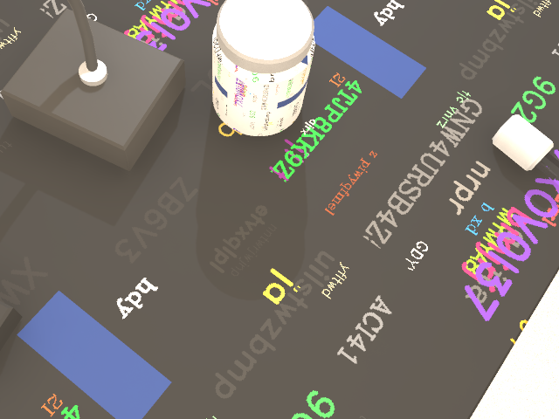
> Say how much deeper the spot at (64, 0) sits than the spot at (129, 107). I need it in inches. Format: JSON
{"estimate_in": 3}
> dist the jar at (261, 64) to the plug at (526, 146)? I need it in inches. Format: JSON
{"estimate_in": 9}
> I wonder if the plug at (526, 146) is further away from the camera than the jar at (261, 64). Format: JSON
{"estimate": true}
